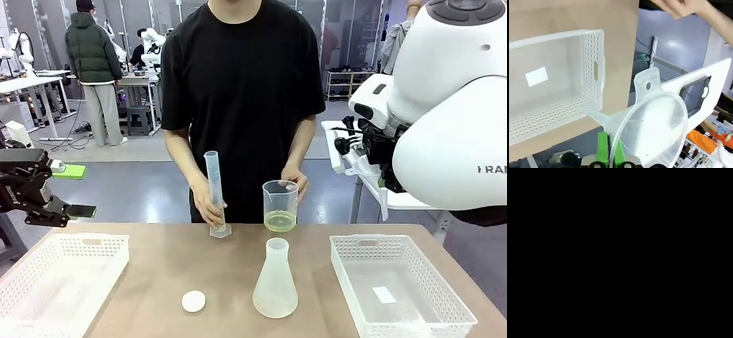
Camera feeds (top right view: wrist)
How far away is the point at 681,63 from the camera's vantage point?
260.4 cm

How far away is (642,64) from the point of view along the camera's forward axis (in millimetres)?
1408

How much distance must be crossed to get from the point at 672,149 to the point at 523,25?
0.355 metres

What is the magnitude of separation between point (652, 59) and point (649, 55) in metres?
0.053

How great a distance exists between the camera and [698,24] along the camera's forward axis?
2527 millimetres

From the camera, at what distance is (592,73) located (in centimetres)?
44.9

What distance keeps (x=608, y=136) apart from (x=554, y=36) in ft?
0.846

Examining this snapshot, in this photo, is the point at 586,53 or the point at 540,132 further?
the point at 586,53

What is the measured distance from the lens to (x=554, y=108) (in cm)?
45.1

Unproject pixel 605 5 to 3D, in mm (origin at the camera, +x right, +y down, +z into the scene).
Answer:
(-37, -206, 442)

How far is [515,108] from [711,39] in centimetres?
302.8

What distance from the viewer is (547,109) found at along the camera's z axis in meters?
0.445

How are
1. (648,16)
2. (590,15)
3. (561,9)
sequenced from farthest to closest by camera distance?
(648,16) → (590,15) → (561,9)

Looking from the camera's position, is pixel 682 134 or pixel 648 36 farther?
pixel 648 36

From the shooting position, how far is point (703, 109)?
134.0 cm

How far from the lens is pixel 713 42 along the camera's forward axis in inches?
109.88

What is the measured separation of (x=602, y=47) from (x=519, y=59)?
0.188 m

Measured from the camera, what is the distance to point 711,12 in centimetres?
36.6

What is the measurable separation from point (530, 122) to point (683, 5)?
0.435 meters

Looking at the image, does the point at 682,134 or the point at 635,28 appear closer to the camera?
the point at 682,134

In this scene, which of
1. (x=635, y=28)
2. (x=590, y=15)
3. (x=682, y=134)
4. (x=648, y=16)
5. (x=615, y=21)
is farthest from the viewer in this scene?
(x=648, y=16)

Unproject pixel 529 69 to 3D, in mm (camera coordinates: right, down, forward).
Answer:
(-208, -36, 375)

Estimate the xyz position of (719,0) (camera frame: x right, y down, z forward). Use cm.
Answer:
(24.5, -20.7, 36.8)
